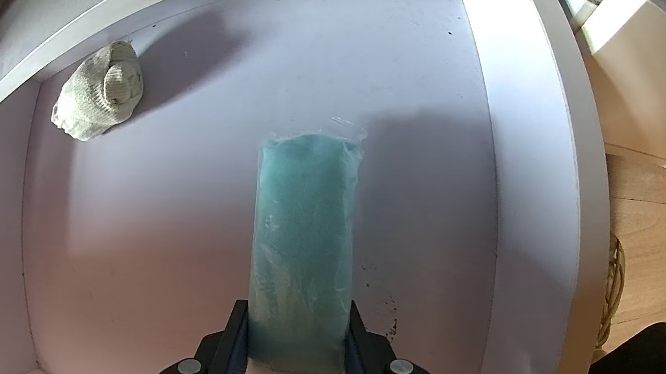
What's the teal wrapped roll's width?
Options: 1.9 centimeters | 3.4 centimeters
3.4 centimeters
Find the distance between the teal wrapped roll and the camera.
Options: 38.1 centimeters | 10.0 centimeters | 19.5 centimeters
10.0 centimeters
